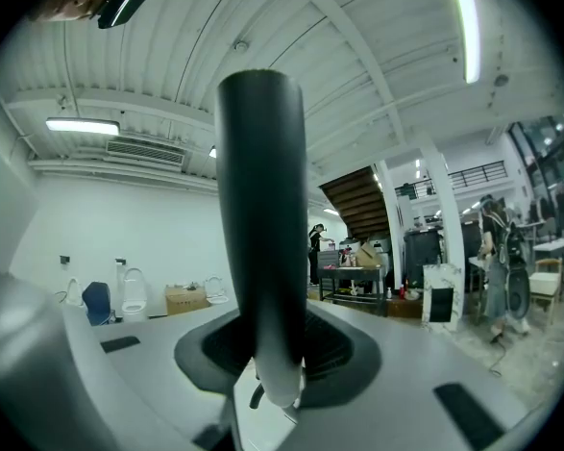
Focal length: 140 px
**Give the depth of the surface at column 365, row 202 relative to the camera.
A. 3.28m
B. 4.80m
C. 7.01m**
A.

**Compute the depth of the surface at column 165, row 205 in camera coordinates.
A. 1.42m
B. 2.31m
C. 3.77m
D. 0.87m**
B.

**What depth does the camera see the surface at column 375, row 190 at?
A. 1.91m
B. 2.94m
C. 1.24m**
B.

**How far into the scene is the surface at column 216, row 220, counting from the camera?
A. 6.49m
B. 1.35m
C. 2.96m
D. 14.26m**
C.

**Judging from the image, how far is the surface at column 365, row 202 from the surface at column 165, row 205?
A. 4.37m
B. 8.59m**
A.

**What depth would a depth sensor at the camera report for the surface at column 333, row 191?
A. 3.48m
B. 1.68m**
A.

